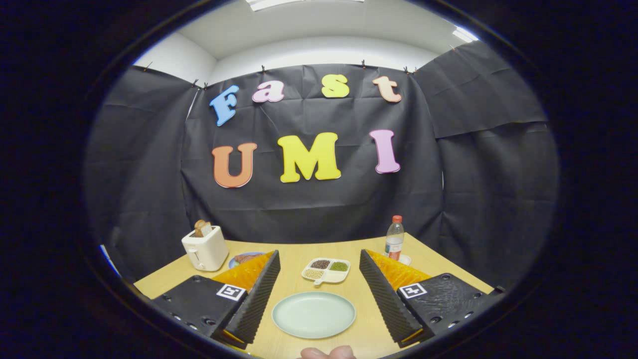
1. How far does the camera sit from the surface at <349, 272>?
Maybe 19.2 in.
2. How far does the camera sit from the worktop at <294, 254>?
Maybe 26.3 in.
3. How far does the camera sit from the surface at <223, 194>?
Maybe 34.9 in.
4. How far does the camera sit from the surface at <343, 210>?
Maybe 37.2 in.
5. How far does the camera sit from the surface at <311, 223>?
Maybe 36.7 in.
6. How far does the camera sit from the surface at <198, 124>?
Maybe 33.1 in.
